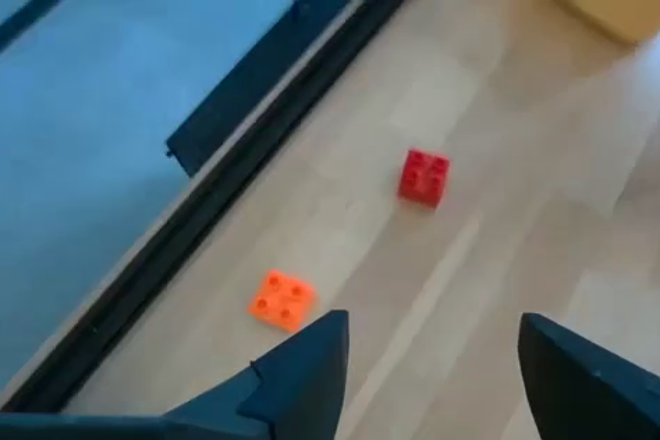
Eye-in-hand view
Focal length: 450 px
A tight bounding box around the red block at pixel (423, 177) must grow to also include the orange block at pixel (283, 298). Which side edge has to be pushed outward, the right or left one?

left

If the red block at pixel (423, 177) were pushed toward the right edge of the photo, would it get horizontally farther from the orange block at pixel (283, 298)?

yes

